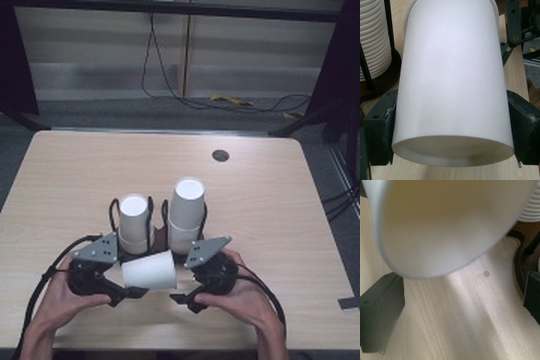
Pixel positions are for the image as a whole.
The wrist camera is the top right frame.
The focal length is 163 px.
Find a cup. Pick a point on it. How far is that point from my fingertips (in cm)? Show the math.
Where the fingertips would meet: at (448, 99), depth ≈ 11.2 cm
Cup: at (452, 81), depth ≈ 6.3 cm
Ahead = object depth - fingertip depth = 6.3 - 11.2 = -4.9 cm
Right of the fingertips ≈ -0.3 cm
Down from the fingertips ≈ -1.0 cm
Distance = √(ahead² + right² + down²) = √((-4.9)² + (-0.3)² + (-1.0)²) = 5.0 cm
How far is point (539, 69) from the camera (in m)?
1.084
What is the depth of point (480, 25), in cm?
7.5
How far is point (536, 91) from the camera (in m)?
0.296
